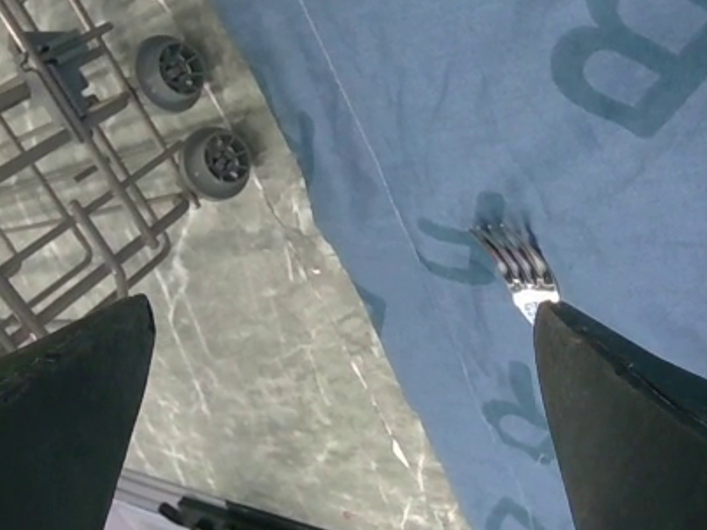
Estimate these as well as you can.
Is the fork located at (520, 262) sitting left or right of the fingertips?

right

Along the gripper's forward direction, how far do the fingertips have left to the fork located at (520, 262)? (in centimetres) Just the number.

9

